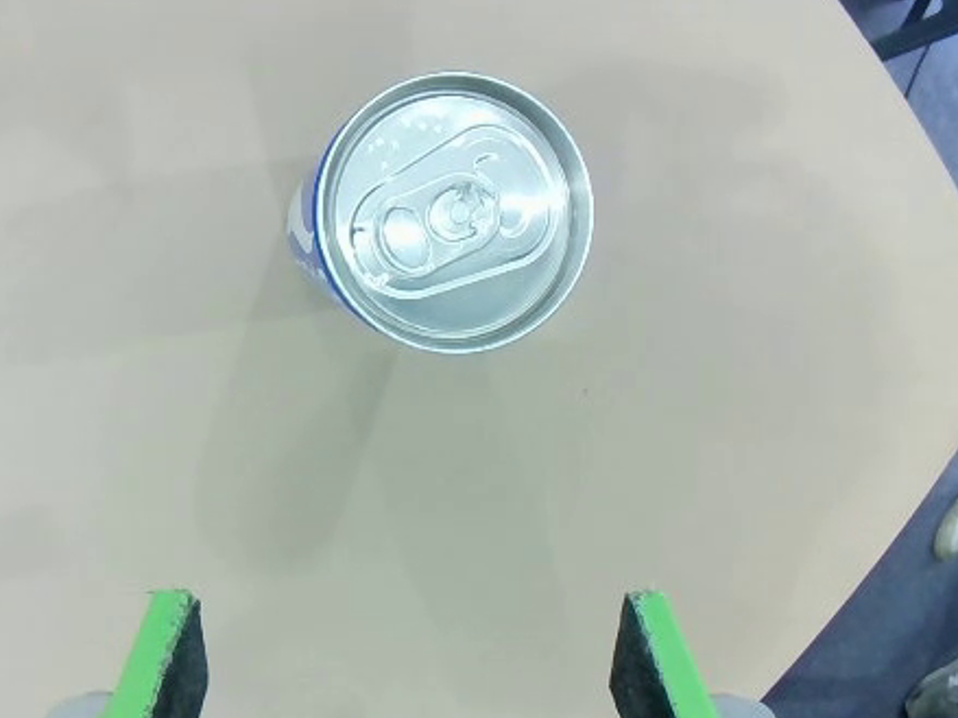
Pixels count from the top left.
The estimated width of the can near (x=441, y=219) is 5.3 centimeters.
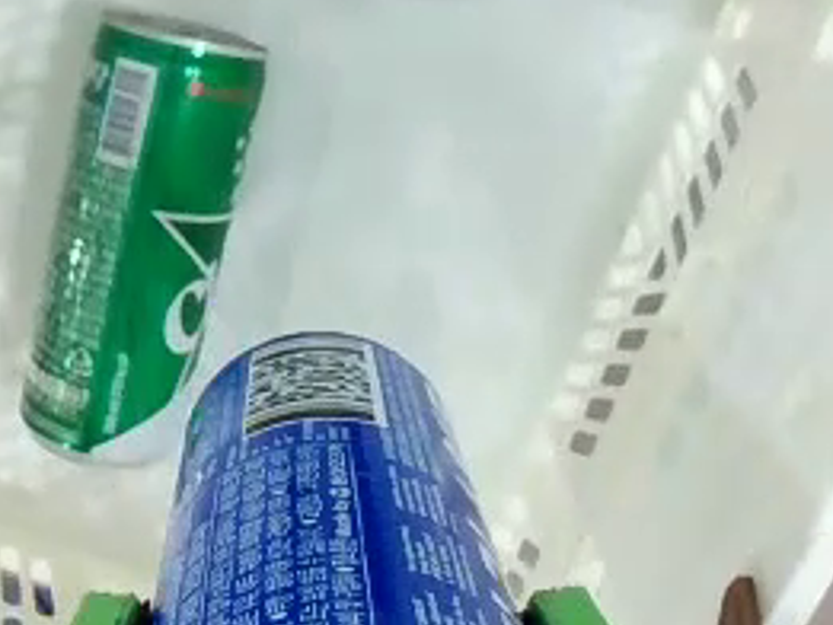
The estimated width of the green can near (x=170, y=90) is 4.8 centimeters.
